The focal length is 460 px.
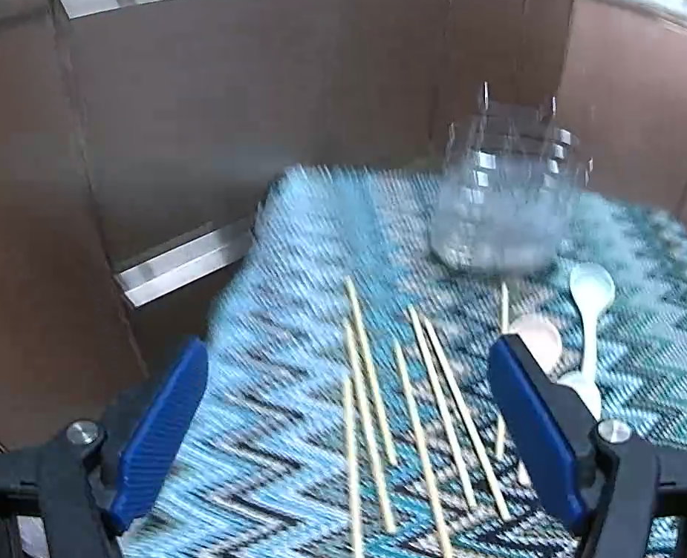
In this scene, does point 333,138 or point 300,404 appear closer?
point 300,404

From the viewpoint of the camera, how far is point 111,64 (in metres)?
0.341

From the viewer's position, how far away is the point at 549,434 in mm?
84

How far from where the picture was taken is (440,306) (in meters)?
0.420

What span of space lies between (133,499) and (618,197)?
1318 millimetres

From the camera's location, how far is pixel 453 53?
682 mm

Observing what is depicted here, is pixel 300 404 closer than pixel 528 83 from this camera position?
Yes

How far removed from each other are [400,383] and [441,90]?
1.812 feet

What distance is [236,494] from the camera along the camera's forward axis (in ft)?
0.909

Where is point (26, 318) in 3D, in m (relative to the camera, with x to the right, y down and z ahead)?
(-0.345, 0.056, 0.412)

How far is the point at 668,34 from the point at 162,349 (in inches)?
48.69

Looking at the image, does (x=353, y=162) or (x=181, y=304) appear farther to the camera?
(x=353, y=162)

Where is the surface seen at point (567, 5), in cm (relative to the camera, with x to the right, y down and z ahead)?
(56.6, -66.5, 88.9)

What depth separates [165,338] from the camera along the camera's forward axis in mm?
573

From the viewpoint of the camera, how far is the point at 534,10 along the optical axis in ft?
2.600

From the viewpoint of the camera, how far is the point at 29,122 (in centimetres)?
31.5

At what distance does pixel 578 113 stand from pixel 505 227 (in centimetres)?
89.7

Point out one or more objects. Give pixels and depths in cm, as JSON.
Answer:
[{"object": "chopsticks", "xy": [417, 429], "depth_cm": 32.3}]
